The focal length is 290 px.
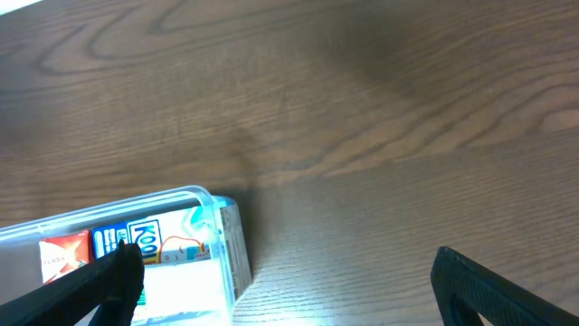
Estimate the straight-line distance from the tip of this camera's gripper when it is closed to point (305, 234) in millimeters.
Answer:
242

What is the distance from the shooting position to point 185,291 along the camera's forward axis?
0.292 meters

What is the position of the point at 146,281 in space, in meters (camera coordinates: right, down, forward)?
(-0.146, 0.123, 0.301)

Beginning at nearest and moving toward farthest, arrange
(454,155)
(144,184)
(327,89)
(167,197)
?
(167,197)
(454,155)
(327,89)
(144,184)

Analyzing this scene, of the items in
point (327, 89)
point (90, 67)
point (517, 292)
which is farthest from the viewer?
point (90, 67)

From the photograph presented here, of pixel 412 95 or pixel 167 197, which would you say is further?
pixel 412 95

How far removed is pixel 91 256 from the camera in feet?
1.124

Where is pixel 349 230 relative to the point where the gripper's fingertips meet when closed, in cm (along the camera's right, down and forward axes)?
(6.9, 4.1, 22.8)

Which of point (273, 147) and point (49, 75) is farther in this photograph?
point (49, 75)

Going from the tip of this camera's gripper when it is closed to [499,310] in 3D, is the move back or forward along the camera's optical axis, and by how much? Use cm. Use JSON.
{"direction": "back", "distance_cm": 2.8}

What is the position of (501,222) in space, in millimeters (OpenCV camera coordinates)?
(217, 61, 294)

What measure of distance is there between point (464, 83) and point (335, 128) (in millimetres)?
145

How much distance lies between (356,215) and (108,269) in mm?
277

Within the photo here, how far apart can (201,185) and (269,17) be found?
0.227 metres

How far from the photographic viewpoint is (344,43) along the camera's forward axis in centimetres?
34.7

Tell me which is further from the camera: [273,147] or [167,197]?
[273,147]

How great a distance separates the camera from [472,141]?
306mm

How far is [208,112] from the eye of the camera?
372mm

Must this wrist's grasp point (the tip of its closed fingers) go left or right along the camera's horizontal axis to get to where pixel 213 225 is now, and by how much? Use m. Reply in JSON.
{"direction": "left", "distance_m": 0.075}

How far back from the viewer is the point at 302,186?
33.8cm

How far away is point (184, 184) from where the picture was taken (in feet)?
1.208

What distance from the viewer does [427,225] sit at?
1.008 ft

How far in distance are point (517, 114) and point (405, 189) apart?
0.449 ft

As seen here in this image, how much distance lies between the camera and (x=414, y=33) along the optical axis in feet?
1.086

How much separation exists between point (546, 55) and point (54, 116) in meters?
0.620

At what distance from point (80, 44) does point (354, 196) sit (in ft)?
1.462

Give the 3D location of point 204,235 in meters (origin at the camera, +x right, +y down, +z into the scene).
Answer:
(-0.090, 0.081, 0.322)
